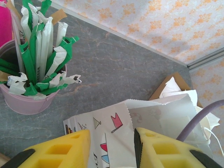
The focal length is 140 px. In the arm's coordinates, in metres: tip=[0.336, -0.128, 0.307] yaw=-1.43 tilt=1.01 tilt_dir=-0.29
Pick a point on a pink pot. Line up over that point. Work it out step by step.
Pink pot: pixel (28, 101)
Going straight down, the gripper lands at: (44, 142)
Offset right in the picture ≈ -0.054 m
Offset up in the picture ≈ 0.056 m
Picture right, in the arm's axes = (cos(yaw), sin(yaw)) = (cos(-1.43), sin(-1.43)) = (0.140, -0.990)
Picture up, in the arm's axes = (-sin(yaw), cos(yaw)) = (0.990, 0.140)
Move = offset right * picture right + offset up * picture up = -0.054 * (0.140, -0.990) + 0.056 * (0.990, 0.140) = (0.048, 0.061) m
Target = tip + move = (0.336, -0.128) + (0.048, 0.061) = (0.384, -0.067) m
Distance to move = sqrt(0.048^2 + 0.061^2) = 0.078 m
Already lined up (within 0.02 m)? 0.078 >= 0.02, so no
